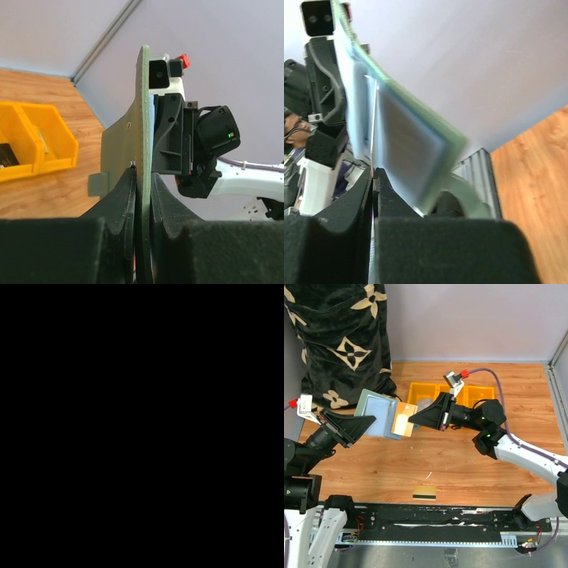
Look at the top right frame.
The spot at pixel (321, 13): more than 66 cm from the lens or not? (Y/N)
N

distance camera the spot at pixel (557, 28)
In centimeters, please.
The depth is 59.6 cm.

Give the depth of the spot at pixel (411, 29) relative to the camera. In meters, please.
Approximately 0.606 m.

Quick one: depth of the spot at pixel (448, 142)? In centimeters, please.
I'd estimate 12.1 cm.

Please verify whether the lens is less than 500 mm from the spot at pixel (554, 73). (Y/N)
N

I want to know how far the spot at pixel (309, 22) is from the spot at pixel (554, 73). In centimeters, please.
Around 57.0 cm.

